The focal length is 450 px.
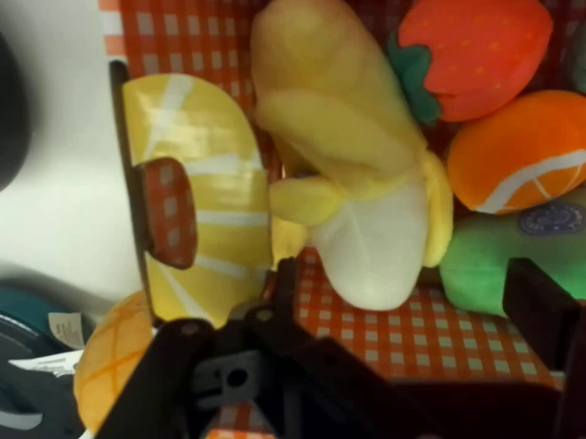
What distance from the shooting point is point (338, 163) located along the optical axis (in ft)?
0.49

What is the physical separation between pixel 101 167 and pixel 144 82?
15.1cm

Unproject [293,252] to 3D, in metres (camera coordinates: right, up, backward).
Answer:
(0.001, -0.014, -0.192)

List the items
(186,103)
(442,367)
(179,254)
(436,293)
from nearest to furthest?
(186,103) → (179,254) → (442,367) → (436,293)

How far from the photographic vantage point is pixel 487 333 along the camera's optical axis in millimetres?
188

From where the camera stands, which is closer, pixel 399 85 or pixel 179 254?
pixel 179 254

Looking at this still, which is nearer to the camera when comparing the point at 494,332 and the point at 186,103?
the point at 186,103

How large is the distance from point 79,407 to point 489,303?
187 mm

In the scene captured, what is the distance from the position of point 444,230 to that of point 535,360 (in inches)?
2.58

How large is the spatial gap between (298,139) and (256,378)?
7.6 cm

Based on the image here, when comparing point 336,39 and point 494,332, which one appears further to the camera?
point 494,332

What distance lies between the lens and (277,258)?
17.9 centimetres

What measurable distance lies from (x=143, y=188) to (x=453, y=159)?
112mm

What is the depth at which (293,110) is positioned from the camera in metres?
0.15

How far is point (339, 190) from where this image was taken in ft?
0.51

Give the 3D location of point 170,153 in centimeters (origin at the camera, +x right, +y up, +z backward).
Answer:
(-3.0, 1.6, -11.2)

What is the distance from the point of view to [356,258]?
0.16 m

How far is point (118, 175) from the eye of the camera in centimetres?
24.0

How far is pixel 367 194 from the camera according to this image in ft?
0.50

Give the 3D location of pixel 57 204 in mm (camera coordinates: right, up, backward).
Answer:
(-129, 8, -253)

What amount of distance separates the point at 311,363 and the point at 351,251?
0.246 ft

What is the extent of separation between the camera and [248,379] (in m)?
0.12

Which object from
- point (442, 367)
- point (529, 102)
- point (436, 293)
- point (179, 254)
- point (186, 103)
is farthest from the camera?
point (436, 293)
